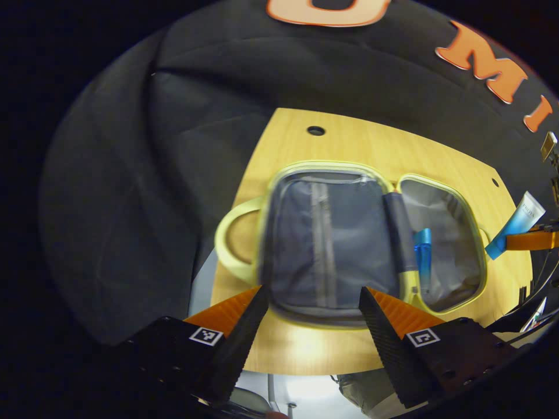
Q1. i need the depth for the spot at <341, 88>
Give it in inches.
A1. ~17.3 inches

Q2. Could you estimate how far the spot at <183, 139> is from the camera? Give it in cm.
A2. ~58.2 centimetres

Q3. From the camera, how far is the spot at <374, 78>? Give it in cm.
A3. ~35.2 centimetres

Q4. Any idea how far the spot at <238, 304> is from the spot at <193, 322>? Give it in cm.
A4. ~3.7 centimetres

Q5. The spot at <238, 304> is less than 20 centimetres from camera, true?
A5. Yes

